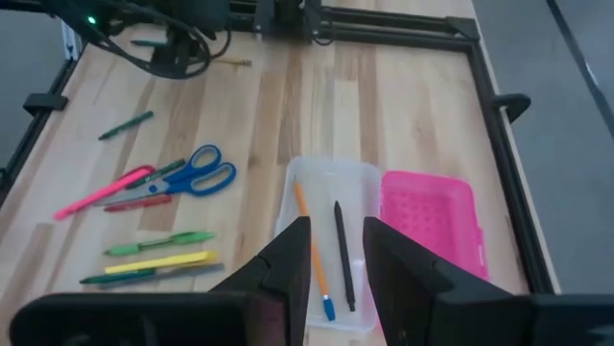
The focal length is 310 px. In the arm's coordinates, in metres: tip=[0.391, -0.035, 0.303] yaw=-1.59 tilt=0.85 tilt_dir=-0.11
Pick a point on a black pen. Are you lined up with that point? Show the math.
Black pen: pixel (350, 297)
Going straight down, the gripper lands at: (292, 309)
Offset right in the picture ≈ 0.073 m
Offset up in the picture ≈ 0.013 m
Picture right, in the arm's axes = (cos(yaw), sin(yaw)) = (cos(-1.59), sin(-1.59)) = (-0.019, -1.000)
Picture up, in the arm's axes = (-sin(yaw), cos(yaw)) = (1.000, -0.019)
Move = offset right × picture right + offset up × picture up = 0.073 × (-0.019, -1.000) + 0.013 × (1.000, -0.019) = (0.012, -0.073) m
New position = tip + move = (0.391, -0.035) + (0.012, -0.073) = (0.403, -0.108) m
Distance to move = √(0.012² + (-0.073)²) = 0.074 m
Lined up (within 0.02 m)? 0.074 ≥ 0.02, so no
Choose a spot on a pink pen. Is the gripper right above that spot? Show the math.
Pink pen: pixel (135, 174)
Going straight down, the gripper lands at: (292, 309)
Offset right in the picture ≈ -0.228 m
Offset up in the picture ≈ 0.175 m
Picture right, in the arm's axes = (cos(yaw), sin(yaw)) = (cos(-1.59), sin(-1.59)) = (-0.019, -1.000)
Picture up, in the arm's axes = (-sin(yaw), cos(yaw)) = (1.000, -0.019)
Move = offset right × picture right + offset up × picture up = -0.228 × (-0.019, -1.000) + 0.175 × (1.000, -0.019) = (0.179, 0.225) m
New position = tip + move = (0.391, -0.035) + (0.179, 0.225) = (0.570, 0.190) m
Distance to move = √(0.179² + 0.225²) = 0.288 m
Lined up (within 0.02 m)? 0.288 ≥ 0.02, so no
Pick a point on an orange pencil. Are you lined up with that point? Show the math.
Orange pencil: pixel (329, 308)
Going straight down, the gripper lands at: (292, 309)
Offset right in the picture ≈ 0.045 m
Offset up in the picture ≈ 0.001 m
Picture right, in the arm's axes = (cos(yaw), sin(yaw)) = (cos(-1.59), sin(-1.59)) = (-0.019, -1.000)
Picture up, in the arm's axes = (-sin(yaw), cos(yaw)) = (1.000, -0.019)
Move = offset right × picture right + offset up × picture up = 0.045 × (-0.019, -1.000) + 0.001 × (1.000, -0.019) = (0.000, -0.045) m
New position = tip + move = (0.391, -0.035) + (0.000, -0.045) = (0.391, -0.080) m
Distance to move = √(0.000² + (-0.045)²) = 0.045 m
Lined up (within 0.02 m)? 0.045 ≥ 0.02, so no
